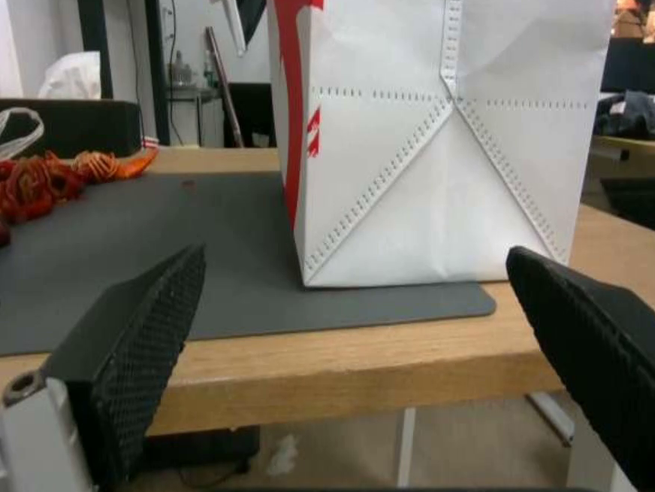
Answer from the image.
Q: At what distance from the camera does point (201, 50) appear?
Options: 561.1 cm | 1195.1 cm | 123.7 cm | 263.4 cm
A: 263.4 cm
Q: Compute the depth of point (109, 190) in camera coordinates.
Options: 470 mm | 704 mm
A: 470 mm
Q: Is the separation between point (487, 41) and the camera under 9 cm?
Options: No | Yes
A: No
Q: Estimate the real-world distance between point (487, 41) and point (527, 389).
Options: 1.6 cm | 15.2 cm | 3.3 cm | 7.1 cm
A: 15.2 cm
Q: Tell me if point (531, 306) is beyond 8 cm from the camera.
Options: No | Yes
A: Yes
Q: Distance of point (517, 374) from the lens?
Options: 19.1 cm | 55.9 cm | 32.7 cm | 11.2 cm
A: 19.1 cm
